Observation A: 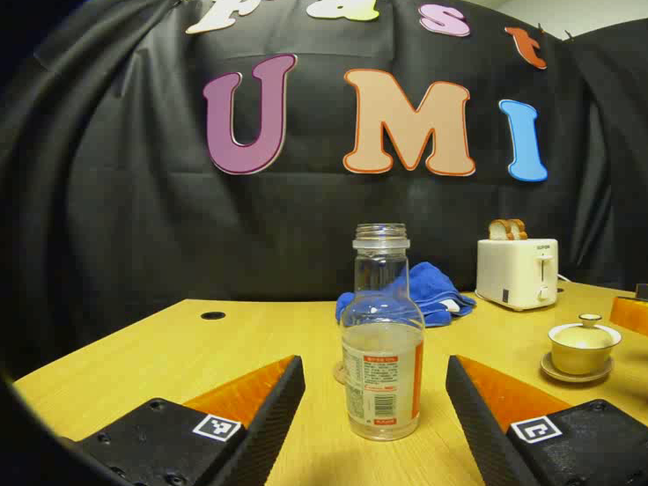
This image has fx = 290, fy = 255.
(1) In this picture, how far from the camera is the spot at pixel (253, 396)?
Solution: About 9.8 centimetres.
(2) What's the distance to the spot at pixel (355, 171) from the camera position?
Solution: About 61.2 centimetres.
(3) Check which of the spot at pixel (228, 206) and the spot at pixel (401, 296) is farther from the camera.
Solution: The spot at pixel (228, 206).
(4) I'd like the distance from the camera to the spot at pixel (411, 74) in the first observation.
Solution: About 58.1 centimetres.
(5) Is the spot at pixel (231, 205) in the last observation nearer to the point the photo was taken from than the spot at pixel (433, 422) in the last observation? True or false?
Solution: False.
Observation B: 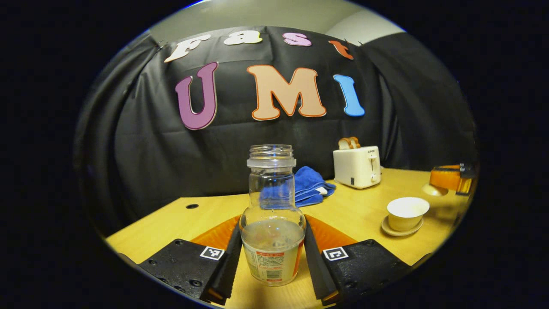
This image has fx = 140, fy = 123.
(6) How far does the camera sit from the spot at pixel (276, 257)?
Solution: About 8.3 centimetres.
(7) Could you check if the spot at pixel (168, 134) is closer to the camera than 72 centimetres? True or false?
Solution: True.
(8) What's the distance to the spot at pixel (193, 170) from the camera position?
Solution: About 53.9 centimetres.
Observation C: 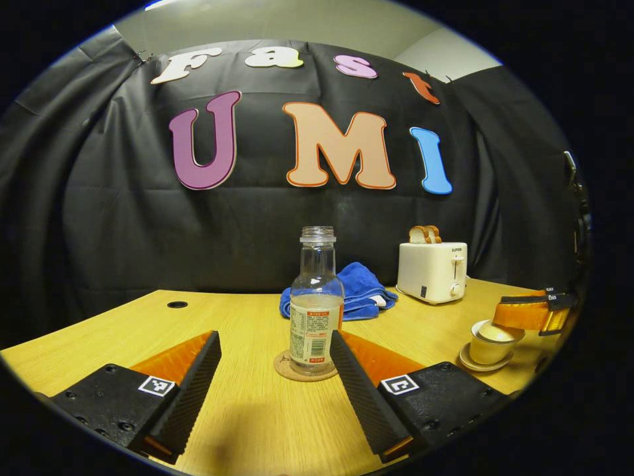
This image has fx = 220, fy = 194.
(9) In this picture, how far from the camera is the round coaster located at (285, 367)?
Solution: About 22.1 centimetres.
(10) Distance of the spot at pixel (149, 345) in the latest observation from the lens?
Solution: About 21.5 centimetres.
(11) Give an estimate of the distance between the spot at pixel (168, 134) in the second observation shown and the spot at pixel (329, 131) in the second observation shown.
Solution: About 74.7 centimetres.
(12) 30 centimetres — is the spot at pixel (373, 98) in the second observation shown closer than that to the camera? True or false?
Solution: False.
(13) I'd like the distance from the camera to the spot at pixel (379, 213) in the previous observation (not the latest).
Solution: About 22.4 centimetres.
